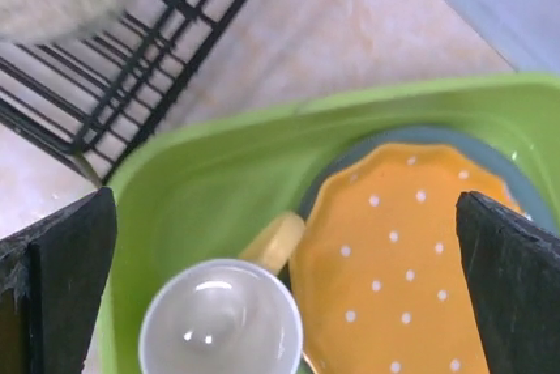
Lining my fingers up with the cup takes a sideways move of 4 cm to the left.
Lining my fingers up with the tub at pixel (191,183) takes a sideways move of 7 cm to the left.
The approach-axis offset between the TCP and the tub is 14 cm.
